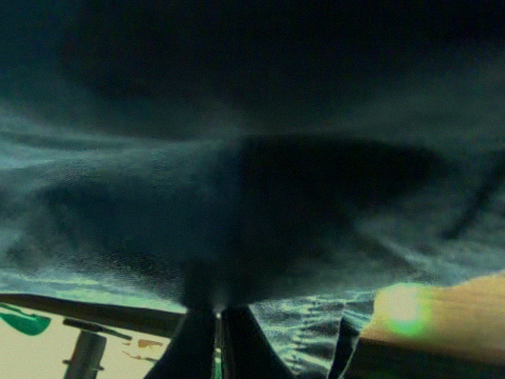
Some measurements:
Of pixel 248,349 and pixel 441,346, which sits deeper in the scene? pixel 441,346
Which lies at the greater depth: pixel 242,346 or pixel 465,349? pixel 465,349
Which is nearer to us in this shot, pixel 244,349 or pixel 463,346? pixel 244,349
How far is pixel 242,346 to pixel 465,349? 0.141 m
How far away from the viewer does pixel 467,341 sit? 0.150 m
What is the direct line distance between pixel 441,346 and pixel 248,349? 0.139 m
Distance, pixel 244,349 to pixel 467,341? 0.130 m
